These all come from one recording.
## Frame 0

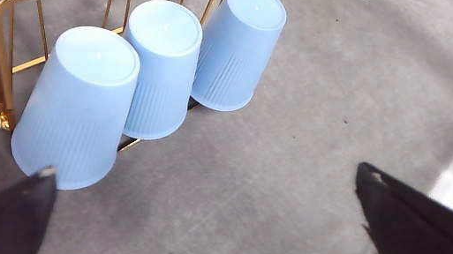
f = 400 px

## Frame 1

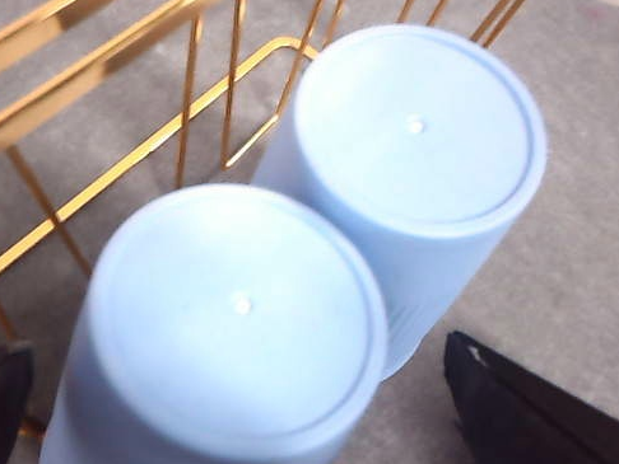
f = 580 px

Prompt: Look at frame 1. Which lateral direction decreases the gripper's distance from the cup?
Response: right

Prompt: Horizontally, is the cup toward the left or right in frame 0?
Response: left

